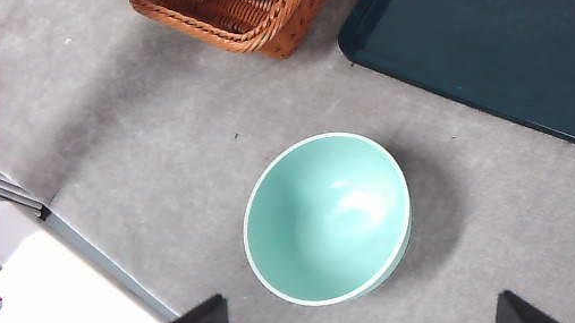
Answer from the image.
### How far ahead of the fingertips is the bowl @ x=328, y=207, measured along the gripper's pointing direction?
26.2 centimetres in the pointing direction.

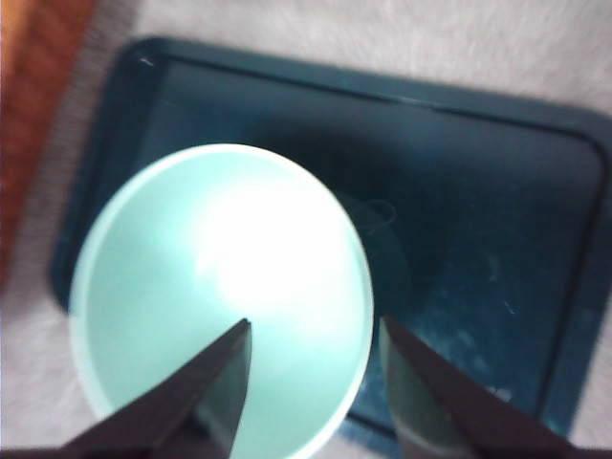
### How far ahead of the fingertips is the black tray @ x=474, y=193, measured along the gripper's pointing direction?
7.5 centimetres in the pointing direction.

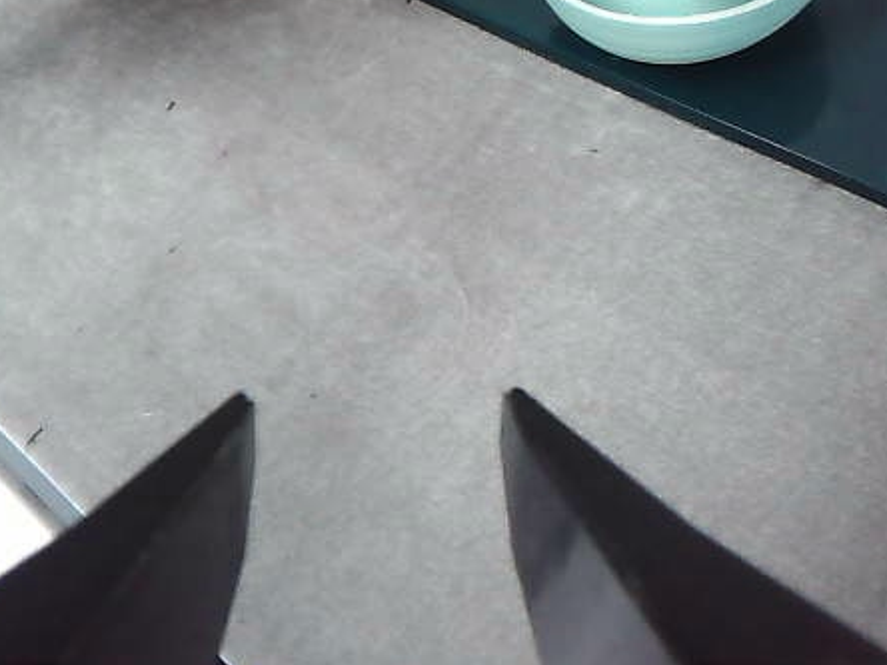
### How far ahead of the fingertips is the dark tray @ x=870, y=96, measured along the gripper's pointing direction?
21.3 centimetres in the pointing direction.

